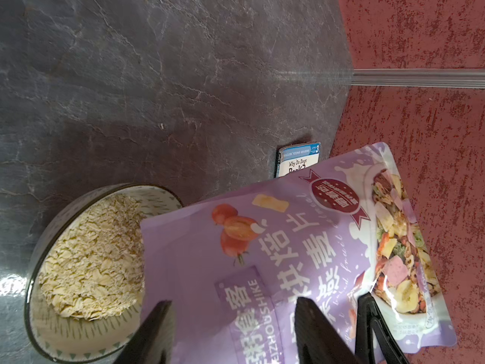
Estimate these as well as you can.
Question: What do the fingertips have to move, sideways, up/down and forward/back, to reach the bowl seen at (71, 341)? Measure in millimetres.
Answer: Left 106 millimeters / down 80 millimeters / forward 37 millimeters

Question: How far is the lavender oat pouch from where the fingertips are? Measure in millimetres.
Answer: About 84 millimeters

